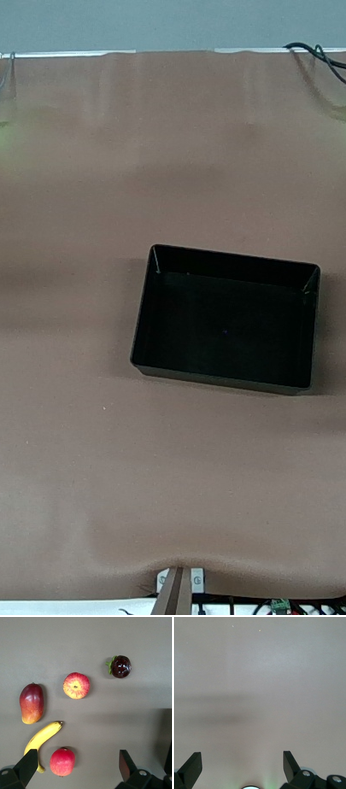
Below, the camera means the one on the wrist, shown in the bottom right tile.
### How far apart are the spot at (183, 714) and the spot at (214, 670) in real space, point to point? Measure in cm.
~24.6 centimeters

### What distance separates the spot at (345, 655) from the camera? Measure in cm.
~58.5 centimeters

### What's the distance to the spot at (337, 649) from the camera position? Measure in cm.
~57.9 centimeters

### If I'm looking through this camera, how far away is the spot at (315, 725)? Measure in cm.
~64.1 centimeters

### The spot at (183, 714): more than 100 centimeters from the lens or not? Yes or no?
No

